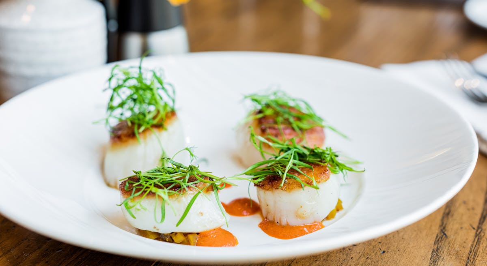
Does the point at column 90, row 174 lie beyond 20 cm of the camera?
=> yes
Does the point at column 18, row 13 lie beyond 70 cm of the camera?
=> no
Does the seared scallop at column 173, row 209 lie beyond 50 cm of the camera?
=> no
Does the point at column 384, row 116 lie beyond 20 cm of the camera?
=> yes
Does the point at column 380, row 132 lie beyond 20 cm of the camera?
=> yes
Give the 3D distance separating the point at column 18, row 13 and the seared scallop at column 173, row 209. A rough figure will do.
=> 18 cm
